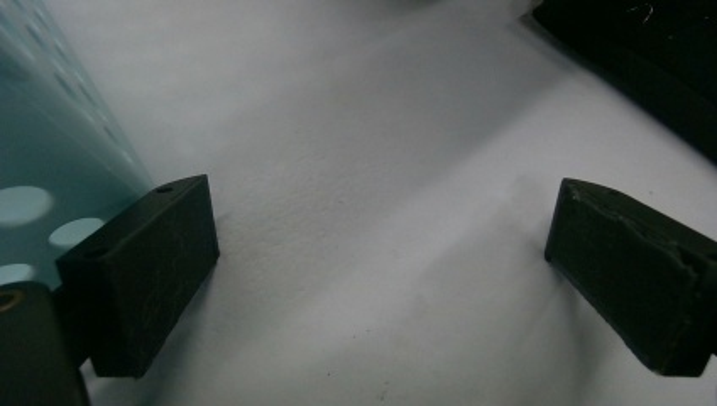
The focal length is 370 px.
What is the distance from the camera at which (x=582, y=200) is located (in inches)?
3.01

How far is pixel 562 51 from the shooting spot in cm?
13.0

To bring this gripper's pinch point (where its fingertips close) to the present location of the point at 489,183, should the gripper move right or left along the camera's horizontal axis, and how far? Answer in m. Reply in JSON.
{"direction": "right", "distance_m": 0.028}

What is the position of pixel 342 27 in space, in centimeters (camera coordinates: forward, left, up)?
(13.1, 0.5, 6.3)

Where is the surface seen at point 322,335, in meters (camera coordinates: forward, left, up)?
(0.087, 0.008, -0.032)

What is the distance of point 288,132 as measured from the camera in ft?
0.366

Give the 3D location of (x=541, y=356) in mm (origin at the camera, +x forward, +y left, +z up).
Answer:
(87, -44, -37)

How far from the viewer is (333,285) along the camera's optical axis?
0.304 ft

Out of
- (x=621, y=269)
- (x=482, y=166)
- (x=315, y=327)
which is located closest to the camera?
(x=621, y=269)

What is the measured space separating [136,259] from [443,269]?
0.069m

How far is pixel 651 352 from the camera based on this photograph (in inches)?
2.39

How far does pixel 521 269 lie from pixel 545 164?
35 millimetres

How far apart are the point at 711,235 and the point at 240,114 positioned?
141mm

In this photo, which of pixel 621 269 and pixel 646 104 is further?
pixel 646 104

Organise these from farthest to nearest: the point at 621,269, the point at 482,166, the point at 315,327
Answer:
the point at 482,166 > the point at 315,327 > the point at 621,269

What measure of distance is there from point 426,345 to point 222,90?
97 millimetres

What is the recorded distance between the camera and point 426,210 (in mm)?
102

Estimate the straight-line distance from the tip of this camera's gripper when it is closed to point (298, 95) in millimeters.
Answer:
51

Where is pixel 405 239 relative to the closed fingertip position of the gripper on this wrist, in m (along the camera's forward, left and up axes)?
(-0.014, -0.002, -0.003)

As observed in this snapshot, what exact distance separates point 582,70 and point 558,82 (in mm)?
12

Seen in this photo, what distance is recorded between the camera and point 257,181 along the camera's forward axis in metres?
0.104

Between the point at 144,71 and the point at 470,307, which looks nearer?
the point at 470,307

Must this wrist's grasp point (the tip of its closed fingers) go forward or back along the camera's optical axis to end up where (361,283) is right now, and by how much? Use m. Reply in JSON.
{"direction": "back", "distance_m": 0.019}

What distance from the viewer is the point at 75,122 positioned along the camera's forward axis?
58 mm

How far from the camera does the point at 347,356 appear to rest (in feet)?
0.281

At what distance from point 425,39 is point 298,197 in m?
0.075

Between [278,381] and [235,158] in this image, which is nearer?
[278,381]
